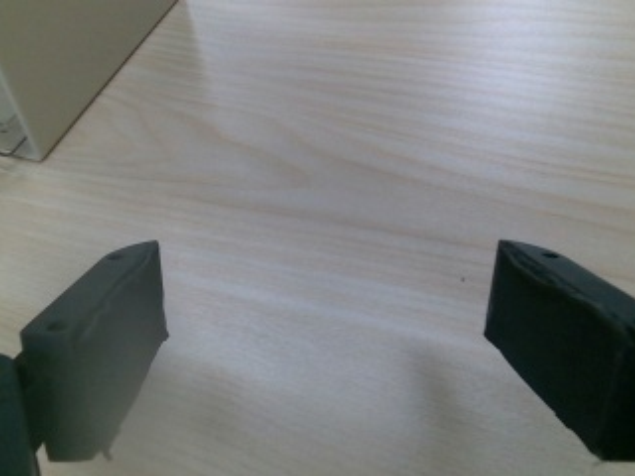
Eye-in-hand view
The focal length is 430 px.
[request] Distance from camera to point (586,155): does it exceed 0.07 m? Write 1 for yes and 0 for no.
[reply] 1
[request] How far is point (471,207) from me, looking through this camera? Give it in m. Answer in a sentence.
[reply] Point (471,207) is at a depth of 0.159 m.
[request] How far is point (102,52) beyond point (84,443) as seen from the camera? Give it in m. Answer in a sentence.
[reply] Taking point (84,443) as the reference, point (102,52) is farther away by 0.114 m.
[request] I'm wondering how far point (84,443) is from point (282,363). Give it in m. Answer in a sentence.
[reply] Measured in 3D, the distance from point (282,363) to point (84,443) is 0.067 m.
